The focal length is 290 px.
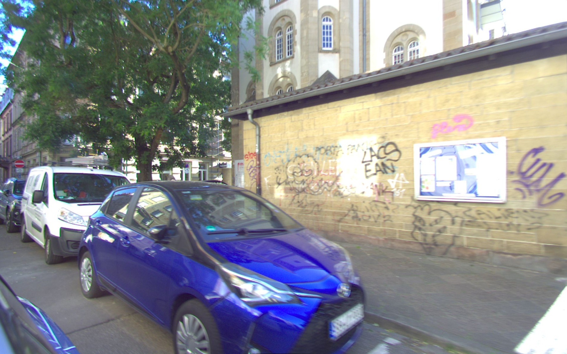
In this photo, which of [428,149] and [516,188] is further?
[428,149]

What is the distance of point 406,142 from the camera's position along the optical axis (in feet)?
18.6

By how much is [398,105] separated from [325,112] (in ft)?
5.54

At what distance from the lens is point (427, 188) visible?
5492mm

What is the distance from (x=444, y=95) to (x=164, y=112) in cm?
886

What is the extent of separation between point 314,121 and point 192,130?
25.3 feet

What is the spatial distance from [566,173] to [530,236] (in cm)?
100

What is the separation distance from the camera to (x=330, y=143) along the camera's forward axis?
680 centimetres

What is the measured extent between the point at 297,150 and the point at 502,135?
414 centimetres

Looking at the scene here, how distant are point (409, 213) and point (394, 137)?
1460 millimetres

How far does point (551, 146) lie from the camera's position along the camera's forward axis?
4.33 m

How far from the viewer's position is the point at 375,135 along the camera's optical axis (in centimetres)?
606

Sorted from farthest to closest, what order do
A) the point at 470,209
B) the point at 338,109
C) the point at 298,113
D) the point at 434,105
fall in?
the point at 298,113
the point at 338,109
the point at 434,105
the point at 470,209

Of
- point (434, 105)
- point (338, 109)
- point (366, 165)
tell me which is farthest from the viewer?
point (338, 109)

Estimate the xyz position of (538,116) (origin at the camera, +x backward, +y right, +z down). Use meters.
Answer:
(-4.37, 3.85, -0.85)

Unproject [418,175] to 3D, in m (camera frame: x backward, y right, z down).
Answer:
(-5.43, 2.57, -0.02)

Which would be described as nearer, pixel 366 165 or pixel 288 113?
pixel 366 165

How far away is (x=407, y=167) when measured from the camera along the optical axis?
567 cm

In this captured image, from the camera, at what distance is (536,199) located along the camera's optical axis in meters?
4.43

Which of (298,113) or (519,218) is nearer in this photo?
(519,218)

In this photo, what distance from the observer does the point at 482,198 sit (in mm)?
4819

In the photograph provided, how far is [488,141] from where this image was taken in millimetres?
4819

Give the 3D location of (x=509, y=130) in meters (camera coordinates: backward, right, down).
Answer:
(-4.66, 3.65, -0.70)
